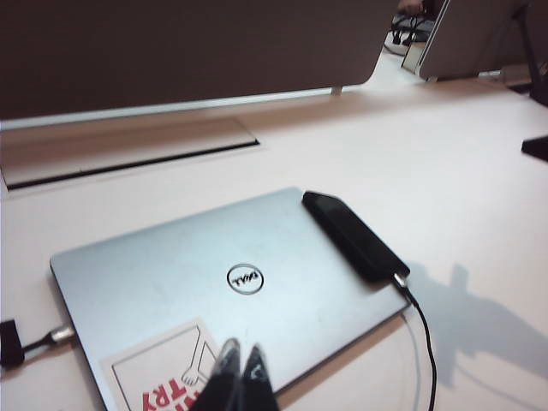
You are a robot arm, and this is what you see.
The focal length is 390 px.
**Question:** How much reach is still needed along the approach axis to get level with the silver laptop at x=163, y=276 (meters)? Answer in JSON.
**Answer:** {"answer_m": 0.246}

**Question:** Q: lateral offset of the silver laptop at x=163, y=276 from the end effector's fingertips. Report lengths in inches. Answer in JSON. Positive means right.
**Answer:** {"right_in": -4.5}

